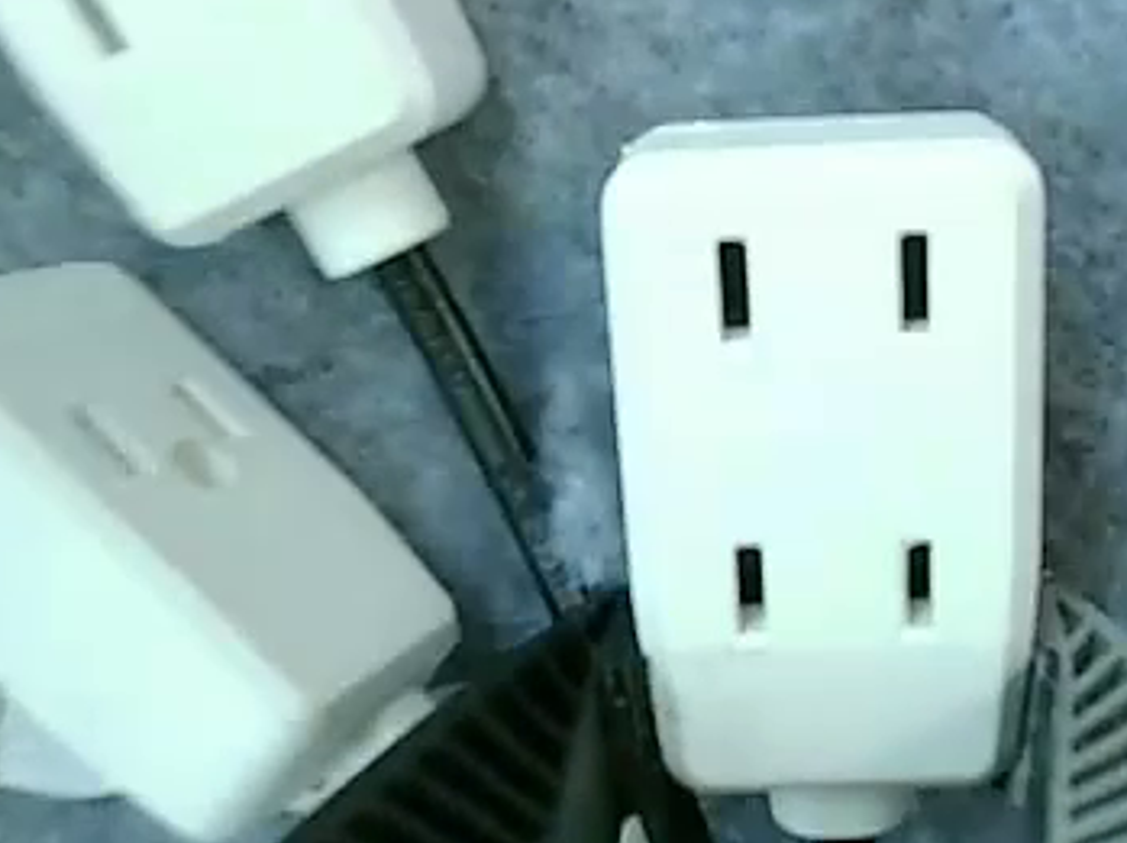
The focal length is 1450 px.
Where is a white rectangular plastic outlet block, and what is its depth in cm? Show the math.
Position in the image: (821, 421)
Edge pixels: (621, 459), (1041, 447)
Apparent size = √((1041 - 621)² + (459 - 447)²) = 420 px
Actual size ≈ 3.1 cm
Distance from the camera = focal length × actual size / apparent size = 1450 × 3.1 / 420 = 10.7 cm
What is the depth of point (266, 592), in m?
0.121
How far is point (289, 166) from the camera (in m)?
0.116
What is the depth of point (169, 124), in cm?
11.4
